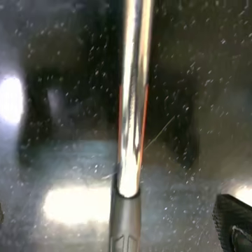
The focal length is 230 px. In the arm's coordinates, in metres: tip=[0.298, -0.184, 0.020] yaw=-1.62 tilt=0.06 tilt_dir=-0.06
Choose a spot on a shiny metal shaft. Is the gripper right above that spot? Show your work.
Shiny metal shaft: pixel (131, 98)
Where the gripper would land: (108, 179)
Gap right in the image ≈ 0.008 m
Gap up in the image ≈ 0.043 m
Image right, in the arm's axes = (cos(yaw), sin(yaw)) = (cos(-1.62), sin(-1.62)) = (-0.049, -0.999)
Image up, in the arm's axes = (-sin(yaw), cos(yaw)) = (0.999, -0.049)
Move = gap right · image right + gap up · image up = 0.008 · (-0.049, -0.999) + 0.043 · (0.999, -0.049) = (0.043, -0.010) m
Target = tip + move = (0.298, -0.184) + (0.043, -0.010) = (0.341, -0.194) m
Distance to move = √(0.043² + (-0.010)²) = 0.044 m
Lined up (within 0.02 m)? 0.044 ≥ 0.02, so no
